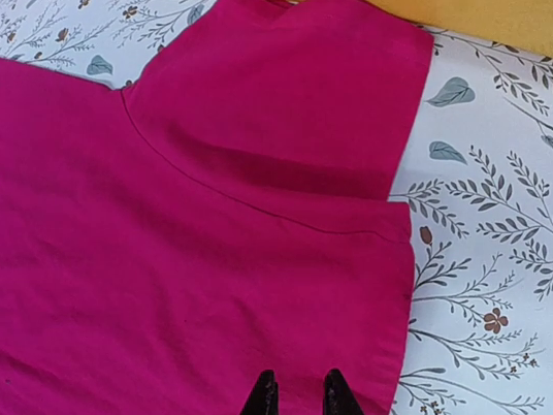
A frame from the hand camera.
[request] Who is nearer to the camera, pixel (280, 385) or pixel (115, 287)?
1) pixel (115, 287) 2) pixel (280, 385)
[reply] 2
[request] Who is nearer to the camera, pixel (322, 108) or pixel (29, 156)?
1) pixel (29, 156) 2) pixel (322, 108)
[reply] 2
[request] Could you estimate how far pixel (200, 151) is from the camera?
1) 20.1 cm 2) 9.6 cm 3) 89.1 cm 4) 42.4 cm
[reply] 1
[request] Compute the norm of the vector from pixel (340, 159) to pixel (200, 151).
1) 8.1 cm 2) 17.7 cm
[reply] 1
[request] Depth estimate for pixel (340, 159), please.
1) 31.2 cm 2) 51.8 cm 3) 18.8 cm 4) 86.1 cm
[reply] 3
[request] I'd like the distance from the camera to pixel (285, 120).
1) 31.8 cm 2) 19.7 cm 3) 12.2 cm 4) 7.6 cm
[reply] 2
